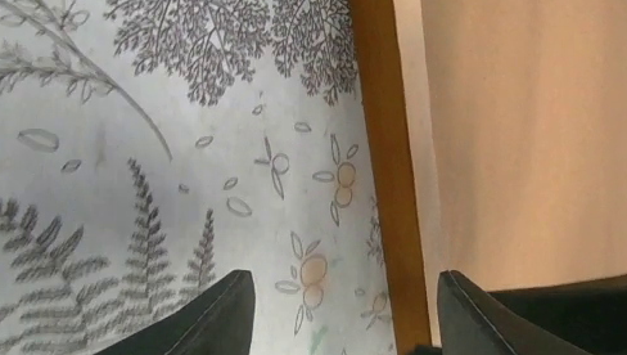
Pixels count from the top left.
Identify whichever of the surface at (532, 72) and the moulding at (387, 124) lies farther from the camera. the surface at (532, 72)
The surface at (1, 16) is how far from the camera? ~5.0 in
Distance to the surface at (389, 323) exceeds distance to the surface at (7, 98) by how much? ~4.1 in
Work out how far the surface at (165, 336) is from the camera's viewpoint. ~3.8 in
Please estimate how far the moulding at (387, 124) lies from the surface at (533, 25). ~5.3 in
From where the camera sits, does the surface at (533, 25) lie nearer than the surface at (66, 216)? Reply YES or NO. NO
What is the distance between the surface at (1, 16) and the surface at (66, 216), measured point to point? ~1.8 in
Please estimate how far the surface at (7, 98) lies from the surface at (532, 72). ~9.8 in
